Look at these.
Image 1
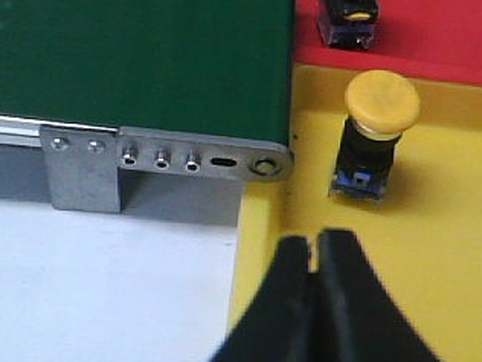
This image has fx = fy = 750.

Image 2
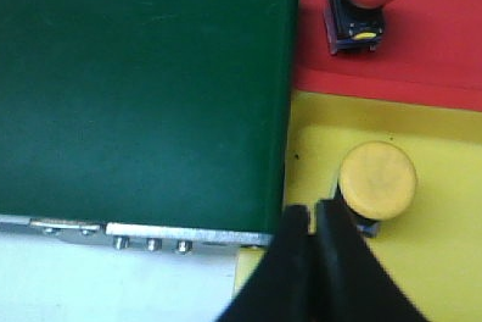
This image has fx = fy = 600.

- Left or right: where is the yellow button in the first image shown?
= right
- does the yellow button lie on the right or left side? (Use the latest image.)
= right
